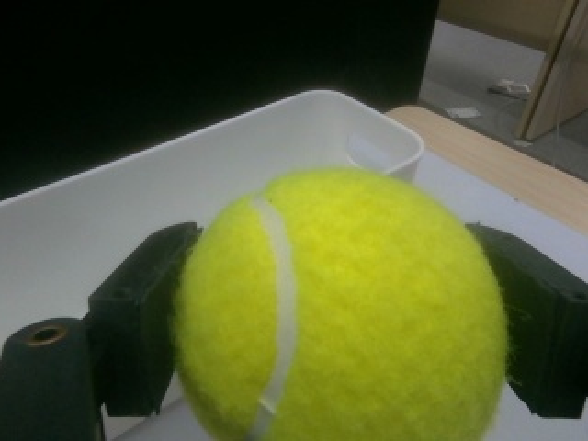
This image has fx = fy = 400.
- the bin at 50,239 observed depth: 20.9 centimetres.
- pixel 517,33 z-depth: 144.3 centimetres.
- direct distance the bin at 50,239–pixel 166,89: 87.1 centimetres.
- distance camera to pixel 67,204: 20.7 centimetres.
- measured distance pixel 546,56 to pixel 517,33: 13.8 centimetres.
- pixel 179,204 range from camera: 24.5 centimetres.
- lens-to-pixel 32,392 distance: 4.3 centimetres.
